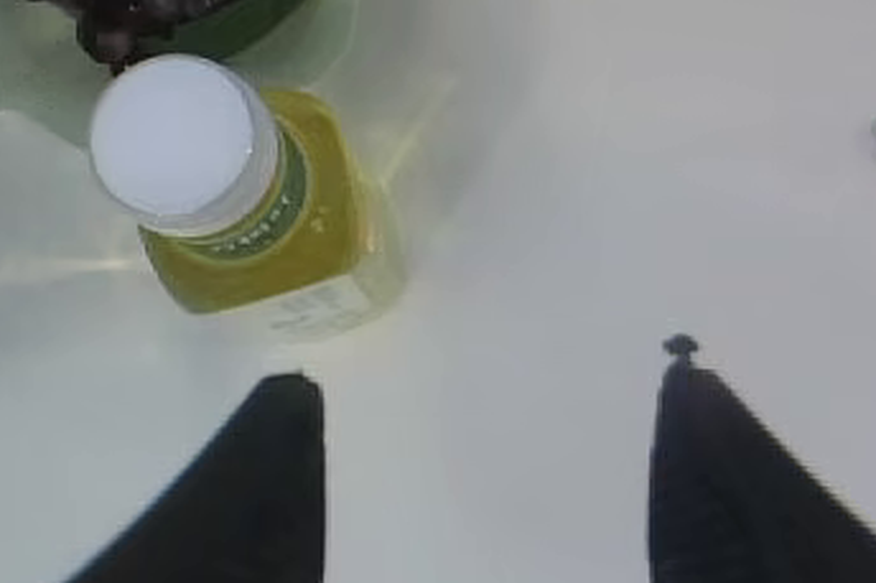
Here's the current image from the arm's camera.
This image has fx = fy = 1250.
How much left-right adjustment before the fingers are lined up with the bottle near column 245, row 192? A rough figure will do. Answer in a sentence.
The left/right gap between the gripper fingers and the bottle near column 245, row 192 measures 54mm left.
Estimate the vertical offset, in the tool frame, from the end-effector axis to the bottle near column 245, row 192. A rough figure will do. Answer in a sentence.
The gripper's vertical error to the bottle near column 245, row 192, expressed in its own frame, is 45mm down.
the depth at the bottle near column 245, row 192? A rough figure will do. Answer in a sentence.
The bottle near column 245, row 192 has a depth from the camera of 290mm.
